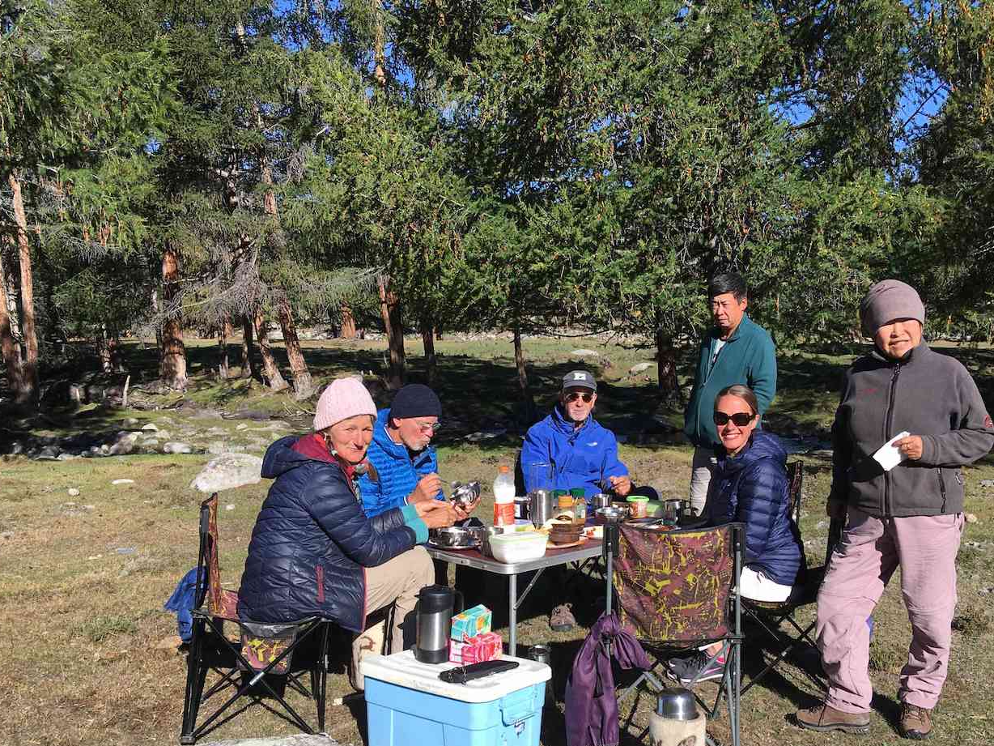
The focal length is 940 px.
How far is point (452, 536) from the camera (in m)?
4.977
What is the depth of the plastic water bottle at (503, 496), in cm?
537.5
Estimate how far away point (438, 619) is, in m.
4.098
